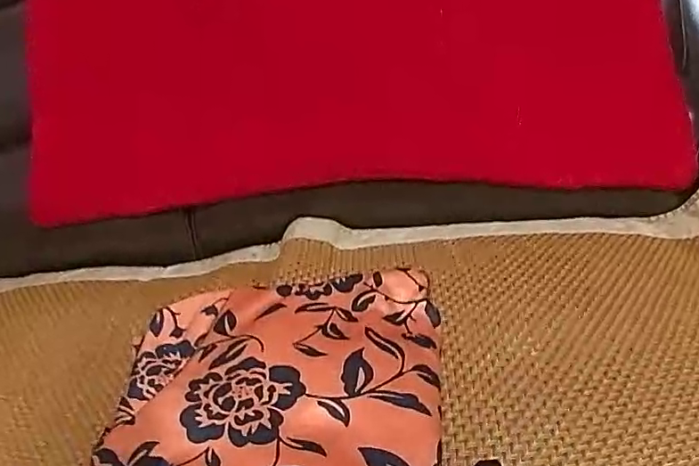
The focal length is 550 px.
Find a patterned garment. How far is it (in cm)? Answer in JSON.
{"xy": [292, 405], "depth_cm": 32.8}
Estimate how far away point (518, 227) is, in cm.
61.2
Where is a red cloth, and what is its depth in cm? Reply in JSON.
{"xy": [371, 3], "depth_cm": 59.7}
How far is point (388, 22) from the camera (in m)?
0.60
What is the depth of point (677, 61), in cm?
59.1
